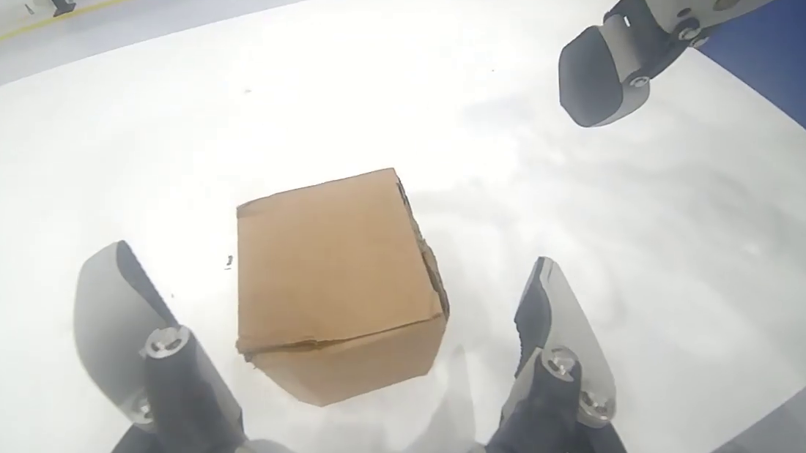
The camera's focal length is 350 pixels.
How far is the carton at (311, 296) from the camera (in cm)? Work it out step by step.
True size ≈ 8.4 cm
Edge pixels: (237, 319), (435, 258)
Size in the image = √((435 − 237)² + (319 − 258)²) = 207 px
Depth = focal length × true size ÷ size in the image = 350 × 8.4 ÷ 207 = 14.2 cm
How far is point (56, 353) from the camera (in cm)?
22.2
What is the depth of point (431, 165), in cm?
28.8
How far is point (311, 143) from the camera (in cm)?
31.3
